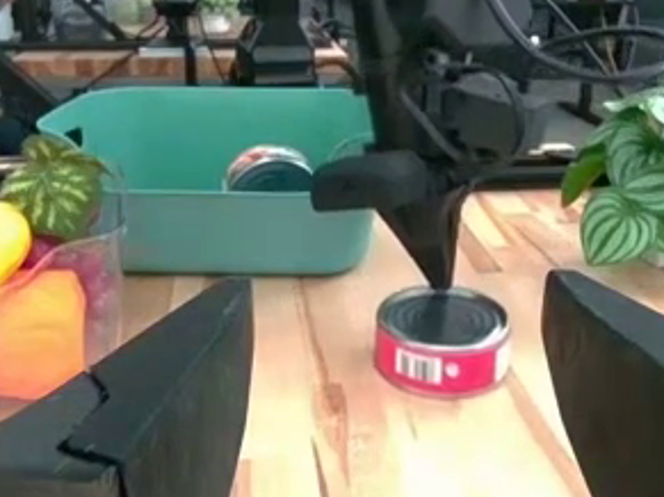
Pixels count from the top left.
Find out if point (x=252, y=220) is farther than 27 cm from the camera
Yes.
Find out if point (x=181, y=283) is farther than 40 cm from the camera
Yes.
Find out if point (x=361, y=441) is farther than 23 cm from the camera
Yes.
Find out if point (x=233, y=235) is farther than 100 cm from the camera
No.
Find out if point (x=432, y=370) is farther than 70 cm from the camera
No.
